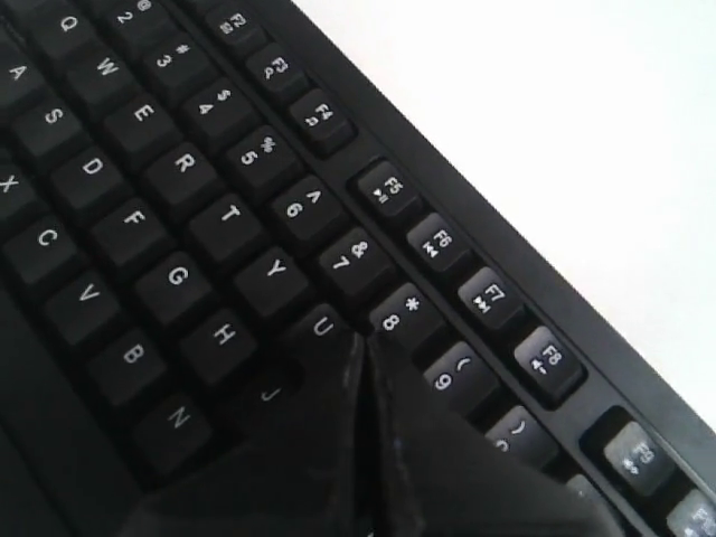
1. Looking at this photo, what's the depth of the surface at (22,218)? Answer in cm. No need to be exact.
14 cm
2. What distance is the surface at (62,509) from the camera at? Answer in cm. No need to be exact.
12 cm
3. how far away is the surface at (326,364) from the camera in this shot
Answer in cm. No need to be exact.
10 cm
